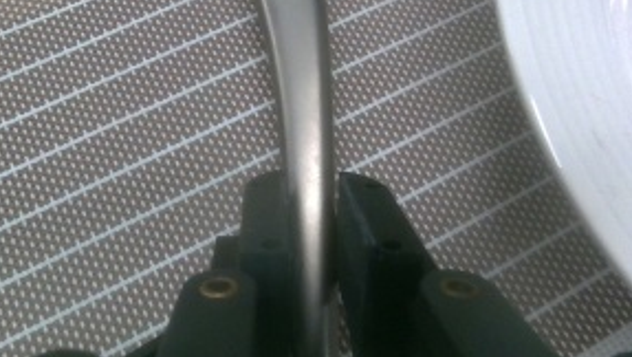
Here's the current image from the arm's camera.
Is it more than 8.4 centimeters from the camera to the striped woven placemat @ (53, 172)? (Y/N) Y
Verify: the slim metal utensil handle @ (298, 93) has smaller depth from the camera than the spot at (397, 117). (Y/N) Y
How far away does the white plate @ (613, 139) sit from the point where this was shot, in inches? 3.8 inches
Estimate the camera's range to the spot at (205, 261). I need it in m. 0.109 meters
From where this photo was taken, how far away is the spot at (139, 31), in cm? 12.4 centimeters
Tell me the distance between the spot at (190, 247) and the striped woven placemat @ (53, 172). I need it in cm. 3.9 centimeters
